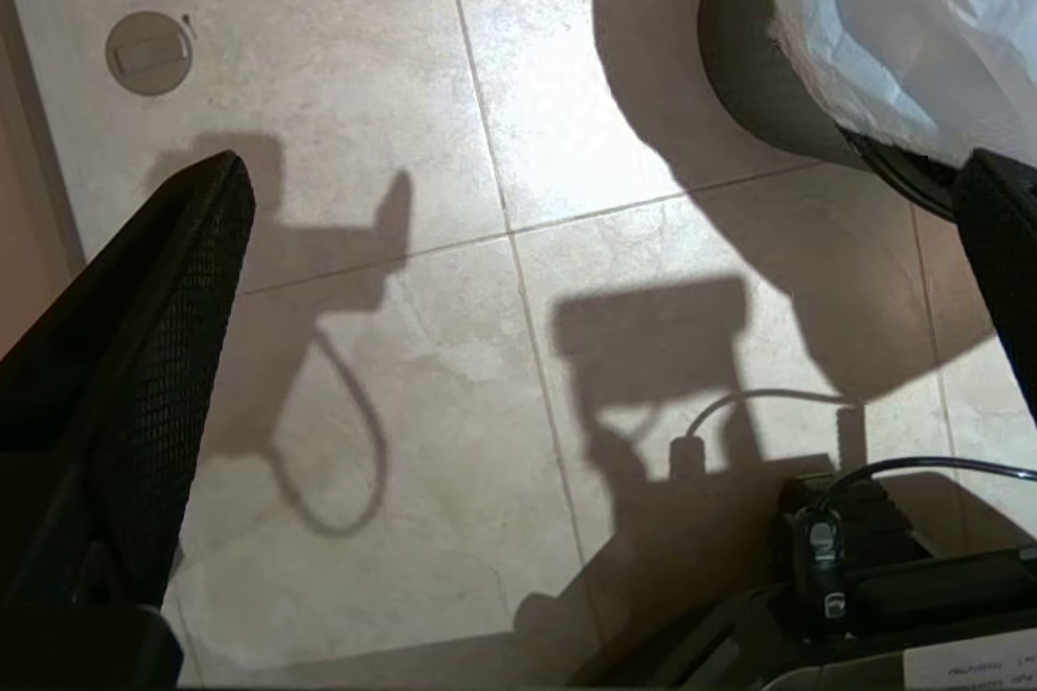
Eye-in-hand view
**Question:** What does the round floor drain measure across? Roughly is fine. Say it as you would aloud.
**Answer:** six centimetres

